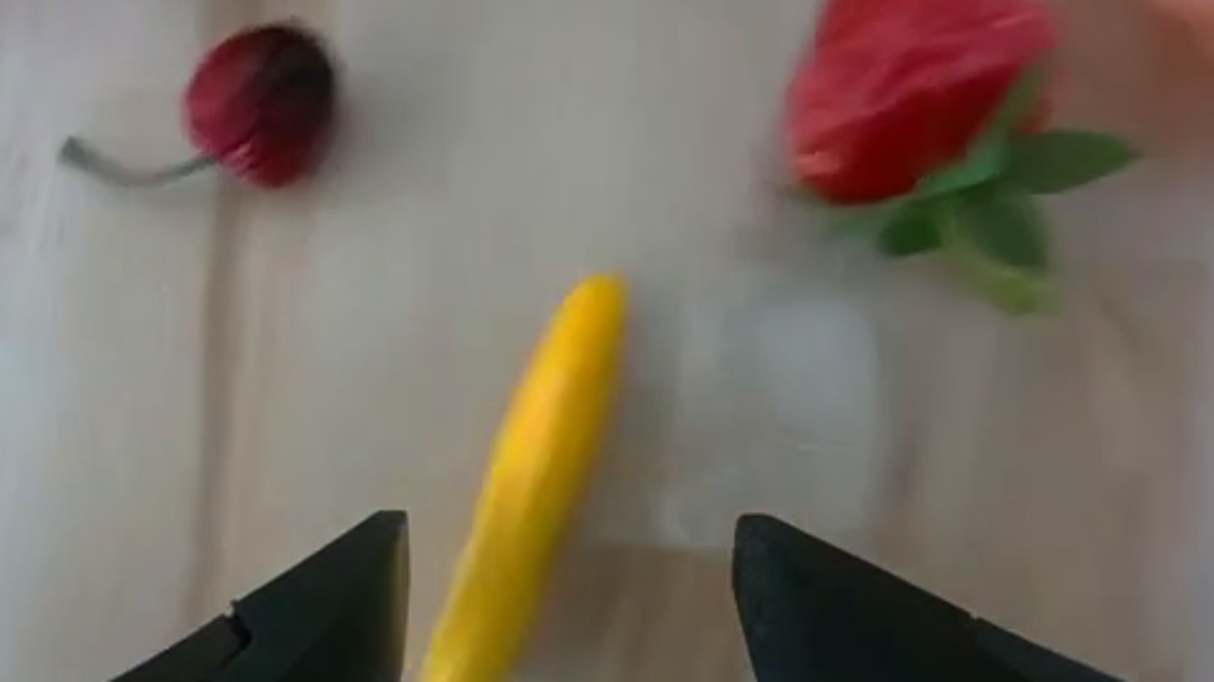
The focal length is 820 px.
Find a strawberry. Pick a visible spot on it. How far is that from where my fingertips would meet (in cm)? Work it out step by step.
Where the fingertips would meet: at (575, 547), depth ≈ 11.0 cm
Strawberry: at (927, 152), depth ≈ 9.9 cm
Ahead = object depth − fingertip depth = 9.9 − 11.0 = -1.1 cm
Right of the fingertips ≈ 4.2 cm
Down from the fingertips ≈ -5.0 cm
Total distance = √(ahead² + right² + down²) = √((-1.1)² + 4.2² + (-5.0)²) = 6.6 cm
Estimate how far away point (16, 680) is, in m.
0.132
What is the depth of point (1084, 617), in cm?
11.5
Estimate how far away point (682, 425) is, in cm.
12.2
